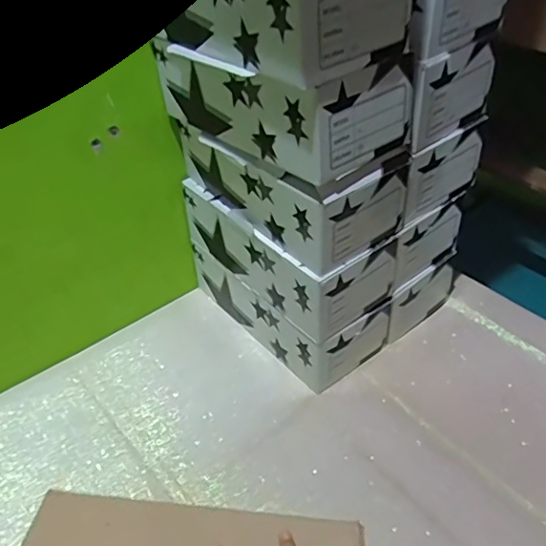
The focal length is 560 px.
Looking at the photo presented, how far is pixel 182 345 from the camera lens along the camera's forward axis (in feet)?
2.509

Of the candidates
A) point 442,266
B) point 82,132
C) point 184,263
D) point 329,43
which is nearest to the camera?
point 329,43

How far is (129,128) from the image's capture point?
2.130ft

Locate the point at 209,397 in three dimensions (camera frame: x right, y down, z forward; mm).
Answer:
(-79, 155, 696)

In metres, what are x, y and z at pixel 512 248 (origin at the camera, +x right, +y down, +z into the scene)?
(0.499, -0.051, 1.168)

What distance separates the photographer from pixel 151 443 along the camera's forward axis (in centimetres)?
64.7

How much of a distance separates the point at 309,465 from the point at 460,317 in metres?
0.286

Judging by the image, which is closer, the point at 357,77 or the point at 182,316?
the point at 357,77

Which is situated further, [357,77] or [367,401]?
[367,401]

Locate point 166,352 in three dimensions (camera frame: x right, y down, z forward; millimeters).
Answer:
(-144, 108, 754)

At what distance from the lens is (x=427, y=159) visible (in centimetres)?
58.5

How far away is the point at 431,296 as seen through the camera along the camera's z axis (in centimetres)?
74.4

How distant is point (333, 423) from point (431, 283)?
22.6cm

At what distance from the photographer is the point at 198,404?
2.262ft

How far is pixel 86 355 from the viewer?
75.2 cm

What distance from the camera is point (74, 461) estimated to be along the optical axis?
24.56 inches

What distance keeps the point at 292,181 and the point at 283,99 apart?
8.1 cm

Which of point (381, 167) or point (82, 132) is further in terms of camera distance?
point (82, 132)

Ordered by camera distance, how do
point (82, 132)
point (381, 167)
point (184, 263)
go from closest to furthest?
point (381, 167) < point (82, 132) < point (184, 263)

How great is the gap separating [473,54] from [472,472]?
0.429 meters

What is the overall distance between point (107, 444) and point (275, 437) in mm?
193

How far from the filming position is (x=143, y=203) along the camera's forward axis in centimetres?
70.4

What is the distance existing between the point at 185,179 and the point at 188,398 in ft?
0.911
